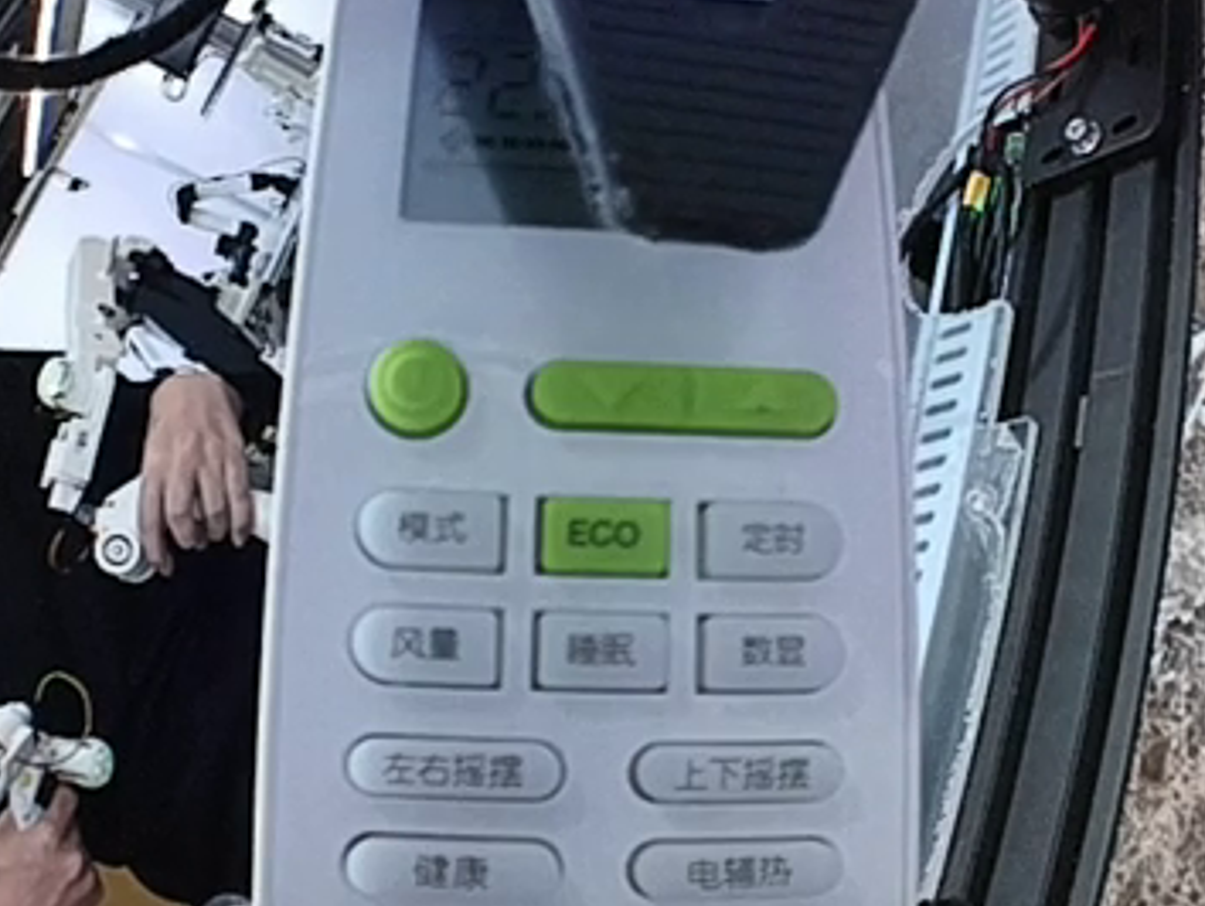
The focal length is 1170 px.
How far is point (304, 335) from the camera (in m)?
0.099
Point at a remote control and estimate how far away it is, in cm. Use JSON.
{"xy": [590, 825], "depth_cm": 8.7}
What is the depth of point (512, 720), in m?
0.089
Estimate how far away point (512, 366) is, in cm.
9.9
